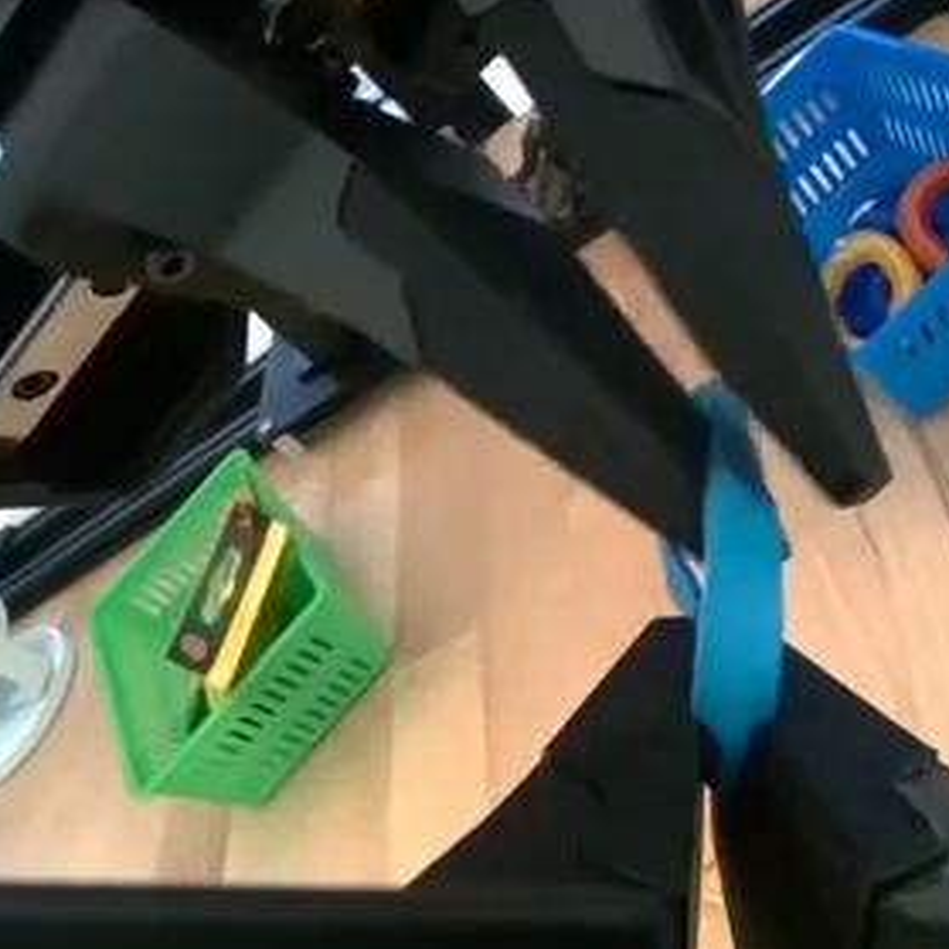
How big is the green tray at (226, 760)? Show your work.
True size ≈ 12.1 cm
Edges: (123, 762), (318, 549)
Size in the image = √((318 - 123)² + (762 - 549)²) = 289 px
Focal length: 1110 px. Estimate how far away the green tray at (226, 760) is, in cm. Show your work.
Depth = focal length · true size / size in the image = 1110 · 12.1 / 289 = 46.5 cm
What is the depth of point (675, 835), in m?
0.064
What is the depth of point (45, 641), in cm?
65.3
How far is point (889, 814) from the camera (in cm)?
6.7
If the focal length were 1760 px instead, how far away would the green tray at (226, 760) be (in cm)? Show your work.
Depth = focal length · true size / size in the image = 1760 · 12.1 / 289 = 73.7 cm
